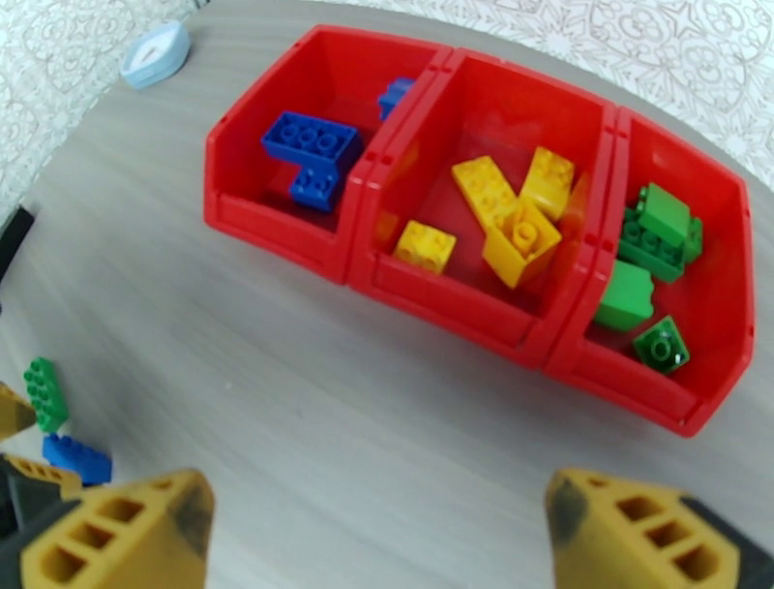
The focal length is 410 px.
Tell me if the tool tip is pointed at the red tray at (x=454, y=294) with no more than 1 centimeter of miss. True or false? False.
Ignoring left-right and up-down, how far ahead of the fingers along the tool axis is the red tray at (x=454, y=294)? Approximately 13.2 centimeters.
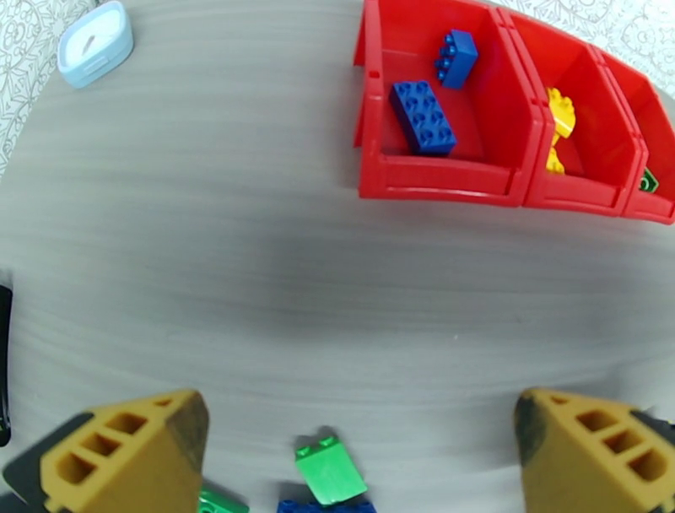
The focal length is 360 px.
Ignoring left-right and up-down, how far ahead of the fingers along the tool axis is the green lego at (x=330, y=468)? Approximately 4.0 centimeters.
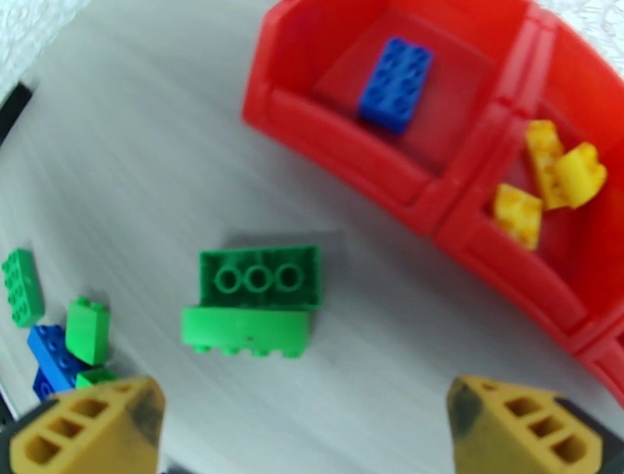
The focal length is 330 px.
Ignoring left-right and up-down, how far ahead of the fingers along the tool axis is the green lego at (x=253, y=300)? Approximately 7.6 centimeters.
